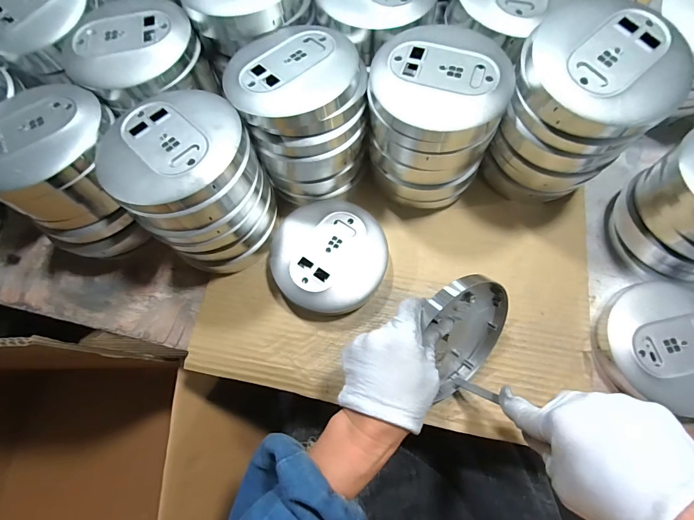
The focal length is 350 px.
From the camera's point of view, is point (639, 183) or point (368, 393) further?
point (639, 183)

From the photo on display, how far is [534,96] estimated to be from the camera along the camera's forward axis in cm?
32.5

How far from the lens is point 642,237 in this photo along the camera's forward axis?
394mm

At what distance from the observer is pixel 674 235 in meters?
0.361

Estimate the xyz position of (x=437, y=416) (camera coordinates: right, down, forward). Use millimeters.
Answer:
(97, 168, 374)

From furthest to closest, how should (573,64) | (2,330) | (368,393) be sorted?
(2,330) → (573,64) → (368,393)

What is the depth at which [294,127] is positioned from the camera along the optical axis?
357 millimetres

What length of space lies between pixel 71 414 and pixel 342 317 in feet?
2.678

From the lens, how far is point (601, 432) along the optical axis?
22.2 centimetres

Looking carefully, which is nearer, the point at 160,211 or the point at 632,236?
the point at 160,211

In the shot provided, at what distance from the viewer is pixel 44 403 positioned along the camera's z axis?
0.774 meters

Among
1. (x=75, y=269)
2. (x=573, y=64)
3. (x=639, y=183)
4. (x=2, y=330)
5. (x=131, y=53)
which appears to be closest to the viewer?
(x=573, y=64)

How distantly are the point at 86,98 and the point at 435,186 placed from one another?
0.374 metres

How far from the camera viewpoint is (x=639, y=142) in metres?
0.473

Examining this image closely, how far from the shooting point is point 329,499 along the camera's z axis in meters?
0.235

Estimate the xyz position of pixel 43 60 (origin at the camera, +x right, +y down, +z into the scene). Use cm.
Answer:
(-36.6, -24.1, 41.8)

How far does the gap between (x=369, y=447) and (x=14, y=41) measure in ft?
1.881

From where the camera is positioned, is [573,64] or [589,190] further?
[589,190]

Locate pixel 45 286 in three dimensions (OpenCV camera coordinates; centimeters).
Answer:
(-38.1, 3.4, 43.8)

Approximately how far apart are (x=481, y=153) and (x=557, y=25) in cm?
12.3

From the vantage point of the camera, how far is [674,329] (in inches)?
14.10

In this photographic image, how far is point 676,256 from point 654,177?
9.1cm

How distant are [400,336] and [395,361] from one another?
1.9 centimetres
